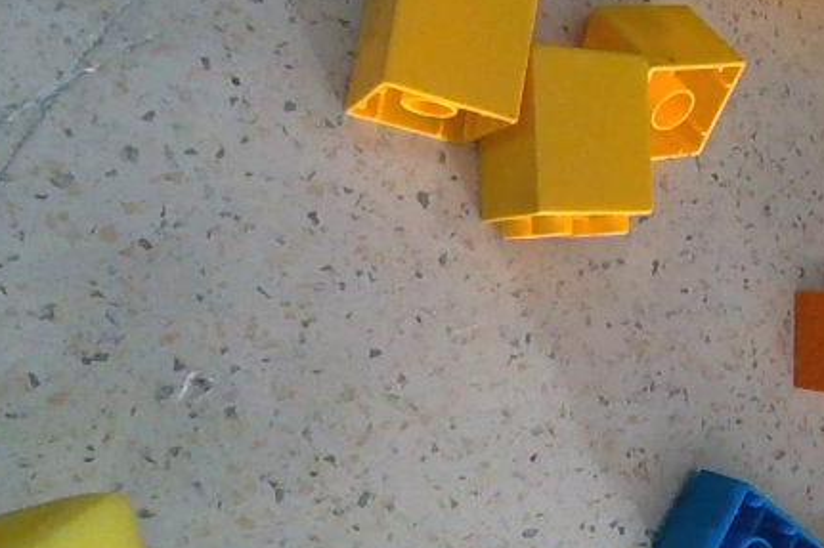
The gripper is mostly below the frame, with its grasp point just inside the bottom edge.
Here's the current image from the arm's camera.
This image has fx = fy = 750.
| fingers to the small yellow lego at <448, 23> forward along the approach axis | 9.4 cm |
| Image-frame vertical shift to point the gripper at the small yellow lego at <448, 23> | up |
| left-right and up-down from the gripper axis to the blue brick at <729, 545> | right 6.1 cm, down 8.7 cm |
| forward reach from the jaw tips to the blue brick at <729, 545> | 7.8 cm |
